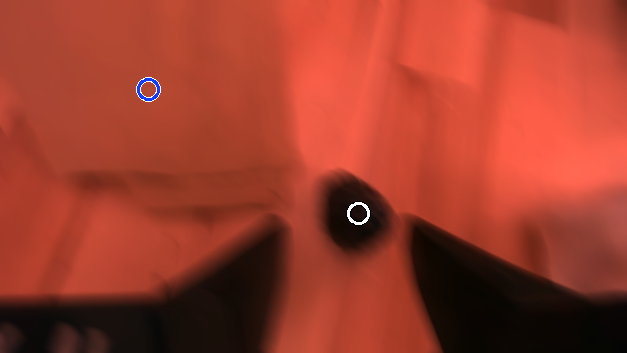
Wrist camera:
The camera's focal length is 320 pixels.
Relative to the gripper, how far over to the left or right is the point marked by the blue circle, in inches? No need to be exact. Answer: left 3 in
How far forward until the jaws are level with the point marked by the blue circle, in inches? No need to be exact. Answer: 1 in
